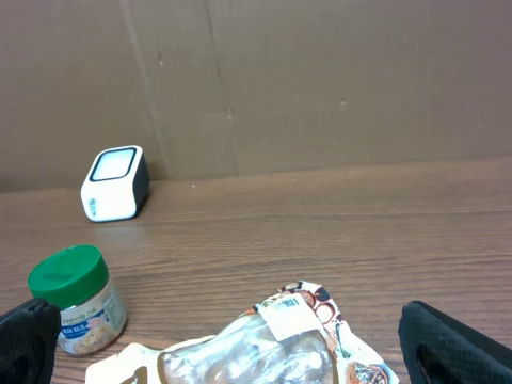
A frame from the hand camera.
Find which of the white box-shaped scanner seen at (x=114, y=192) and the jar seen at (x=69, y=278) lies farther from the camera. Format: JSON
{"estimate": "white box-shaped scanner"}
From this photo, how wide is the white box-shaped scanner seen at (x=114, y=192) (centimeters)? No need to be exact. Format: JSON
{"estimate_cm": 12}
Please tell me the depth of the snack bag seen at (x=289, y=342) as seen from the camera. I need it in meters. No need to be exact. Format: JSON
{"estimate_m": 0.26}
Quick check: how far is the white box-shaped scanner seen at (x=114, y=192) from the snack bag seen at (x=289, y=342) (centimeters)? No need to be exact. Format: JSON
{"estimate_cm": 39}
